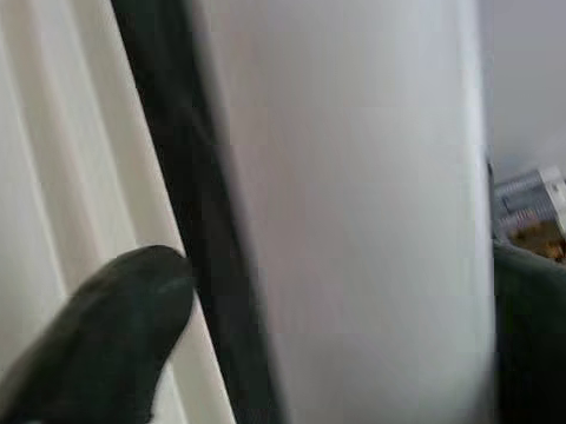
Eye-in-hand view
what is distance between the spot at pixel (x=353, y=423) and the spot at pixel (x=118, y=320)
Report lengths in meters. 0.038 m
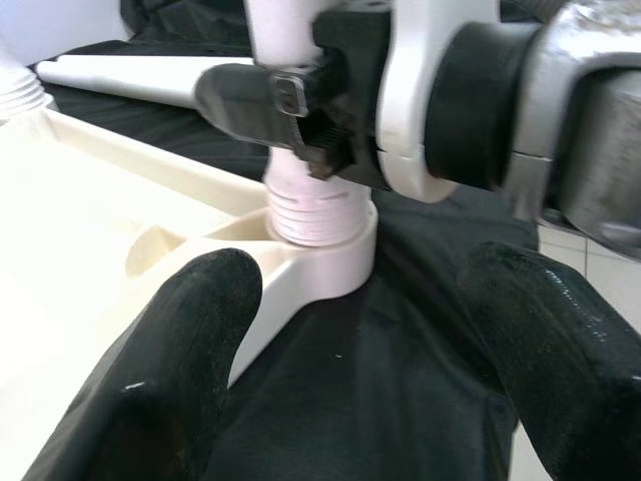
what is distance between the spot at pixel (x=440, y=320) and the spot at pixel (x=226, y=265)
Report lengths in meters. 0.155 m
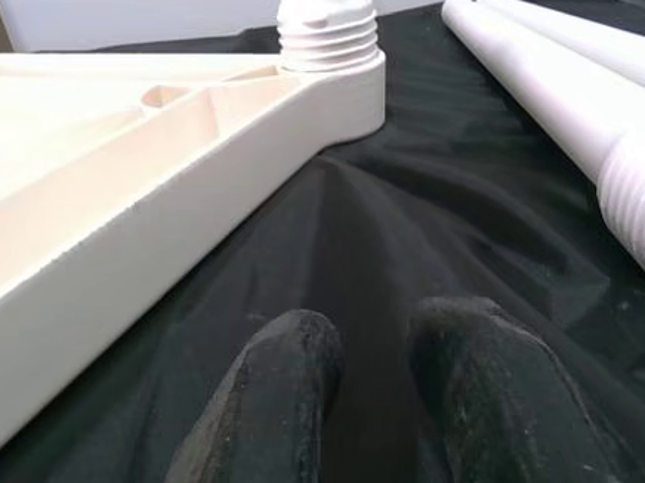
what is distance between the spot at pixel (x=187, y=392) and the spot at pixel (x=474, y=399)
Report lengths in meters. 0.071 m
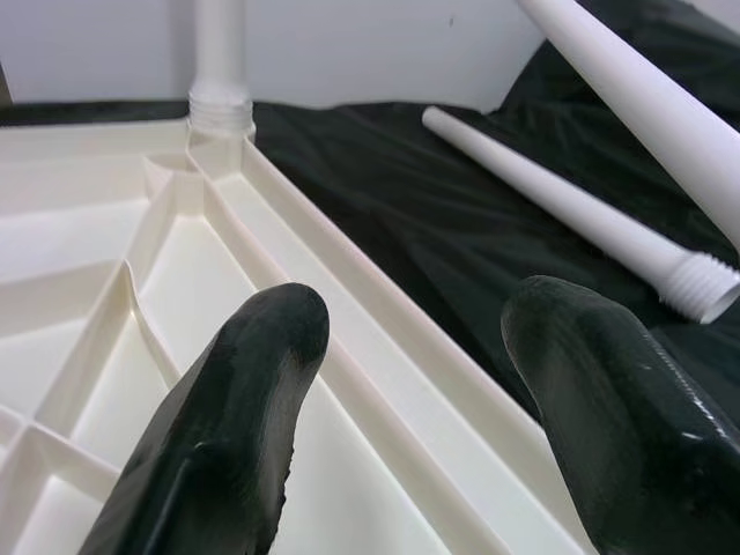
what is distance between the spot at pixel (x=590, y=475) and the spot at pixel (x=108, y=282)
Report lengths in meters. 0.237 m
